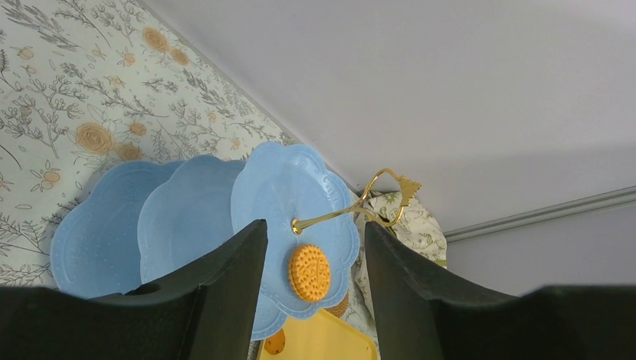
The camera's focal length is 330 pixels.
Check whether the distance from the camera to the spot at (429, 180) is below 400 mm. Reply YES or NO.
NO.
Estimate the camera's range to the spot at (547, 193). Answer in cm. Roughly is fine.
83
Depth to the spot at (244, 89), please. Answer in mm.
633
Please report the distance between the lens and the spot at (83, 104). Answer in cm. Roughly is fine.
39
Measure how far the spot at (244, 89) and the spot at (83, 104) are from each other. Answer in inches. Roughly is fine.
12
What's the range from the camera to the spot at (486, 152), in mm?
730
